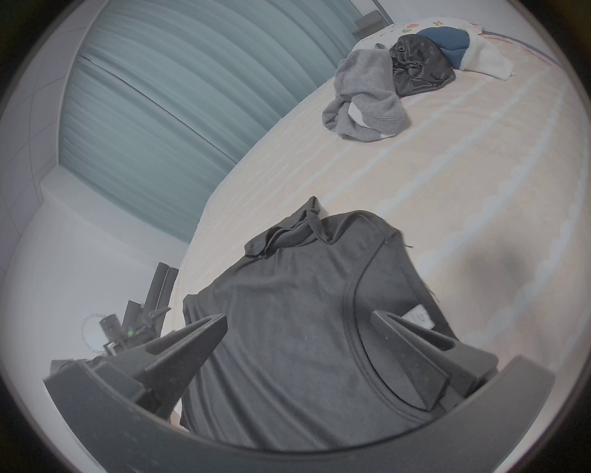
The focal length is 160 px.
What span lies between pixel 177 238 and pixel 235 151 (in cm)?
170.3

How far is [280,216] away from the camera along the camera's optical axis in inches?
12.02

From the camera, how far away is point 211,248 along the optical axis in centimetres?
52.2

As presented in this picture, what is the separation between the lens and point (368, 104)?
18.7cm

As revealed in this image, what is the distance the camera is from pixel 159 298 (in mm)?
1594

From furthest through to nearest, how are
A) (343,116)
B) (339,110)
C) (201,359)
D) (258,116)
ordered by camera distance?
1. (258,116)
2. (339,110)
3. (343,116)
4. (201,359)

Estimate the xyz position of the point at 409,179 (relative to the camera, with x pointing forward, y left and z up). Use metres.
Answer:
(0.154, -0.134, 0.066)

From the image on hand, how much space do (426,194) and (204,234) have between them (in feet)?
2.692

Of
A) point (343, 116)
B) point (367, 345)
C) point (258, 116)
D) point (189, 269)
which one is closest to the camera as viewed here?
point (367, 345)

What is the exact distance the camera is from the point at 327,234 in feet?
0.642

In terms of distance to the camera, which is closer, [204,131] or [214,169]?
[204,131]

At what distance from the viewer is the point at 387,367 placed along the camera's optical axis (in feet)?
0.309

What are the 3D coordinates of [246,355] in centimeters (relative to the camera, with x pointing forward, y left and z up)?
(19.5, 7.1, -17.3)

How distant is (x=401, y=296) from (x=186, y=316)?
0.493 meters

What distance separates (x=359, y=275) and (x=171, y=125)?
176.1cm

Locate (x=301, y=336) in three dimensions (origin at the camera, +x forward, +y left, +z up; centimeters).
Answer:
(15.9, -0.8, -11.0)

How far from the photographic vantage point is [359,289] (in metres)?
0.144

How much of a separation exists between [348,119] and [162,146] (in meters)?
1.752

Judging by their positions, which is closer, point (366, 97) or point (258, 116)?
point (366, 97)

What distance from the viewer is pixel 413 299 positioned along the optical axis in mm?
107

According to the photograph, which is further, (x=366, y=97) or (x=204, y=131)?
(x=204, y=131)

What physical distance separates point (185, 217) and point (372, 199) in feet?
7.410

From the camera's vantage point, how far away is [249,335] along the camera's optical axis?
0.689 feet
